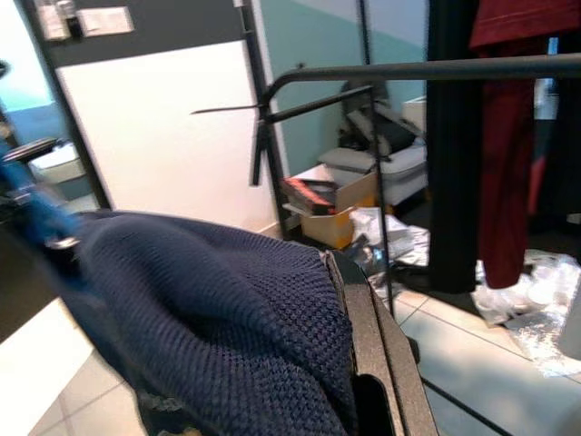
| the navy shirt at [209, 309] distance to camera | 7.2 cm. |
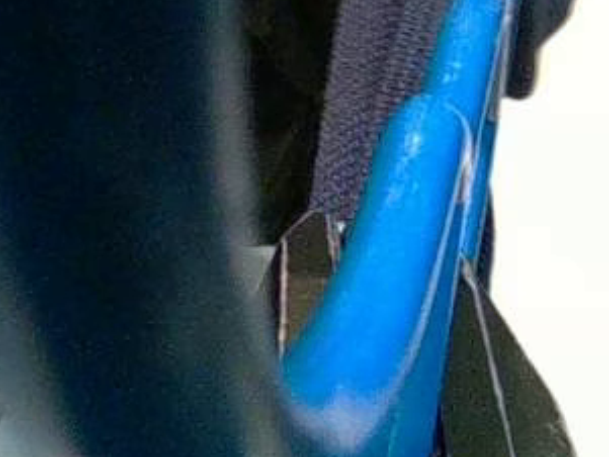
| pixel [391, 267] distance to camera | 7.1 cm. |
